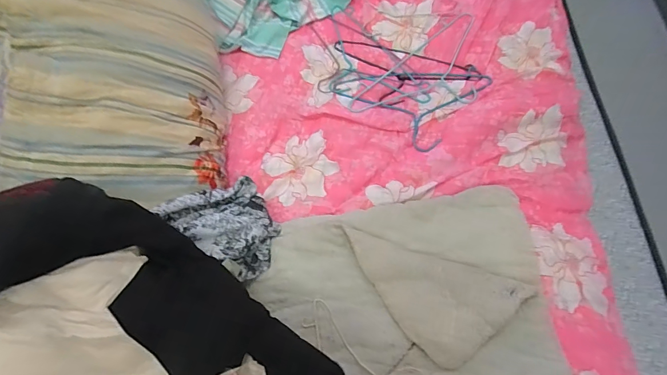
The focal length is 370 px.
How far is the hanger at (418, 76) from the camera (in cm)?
99.0
